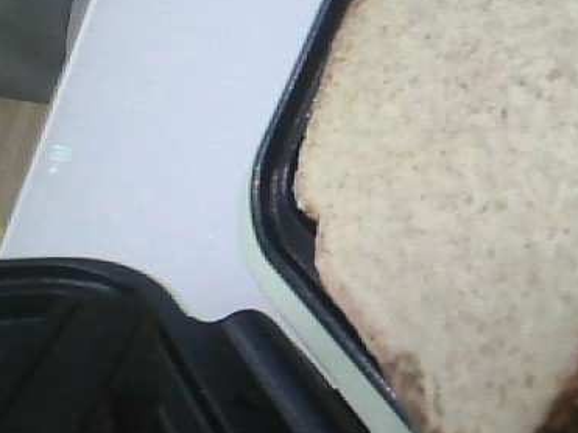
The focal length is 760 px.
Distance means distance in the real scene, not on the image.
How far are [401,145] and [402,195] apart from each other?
0.01 meters

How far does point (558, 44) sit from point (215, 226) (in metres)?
0.23

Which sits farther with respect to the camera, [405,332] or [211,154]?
[211,154]

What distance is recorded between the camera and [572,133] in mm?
135

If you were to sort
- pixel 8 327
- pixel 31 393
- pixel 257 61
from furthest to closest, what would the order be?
1. pixel 257 61
2. pixel 8 327
3. pixel 31 393

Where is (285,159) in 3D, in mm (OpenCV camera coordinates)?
(-1, -16, 219)

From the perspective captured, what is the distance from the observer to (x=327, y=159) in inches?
7.62

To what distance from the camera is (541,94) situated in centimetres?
14.2

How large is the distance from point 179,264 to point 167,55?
0.12 m

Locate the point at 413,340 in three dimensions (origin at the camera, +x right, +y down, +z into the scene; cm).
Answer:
(2.6, 2.6, 15.8)

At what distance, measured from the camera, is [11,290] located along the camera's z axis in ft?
0.65

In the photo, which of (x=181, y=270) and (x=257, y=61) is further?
(x=181, y=270)

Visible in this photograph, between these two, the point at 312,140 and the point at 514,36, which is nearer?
the point at 514,36

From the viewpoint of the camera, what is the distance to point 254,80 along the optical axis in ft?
1.14

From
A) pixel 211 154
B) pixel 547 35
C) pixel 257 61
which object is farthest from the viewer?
pixel 211 154

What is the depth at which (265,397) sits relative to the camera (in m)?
0.19

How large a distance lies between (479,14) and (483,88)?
1.7 centimetres

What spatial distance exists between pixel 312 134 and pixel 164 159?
0.21 meters

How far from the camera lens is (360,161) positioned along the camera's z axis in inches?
7.21

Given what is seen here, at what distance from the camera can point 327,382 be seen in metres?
0.20

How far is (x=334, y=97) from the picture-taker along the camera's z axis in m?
0.20

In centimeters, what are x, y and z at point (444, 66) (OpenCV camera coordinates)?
(3.4, -3.3, 16.5)
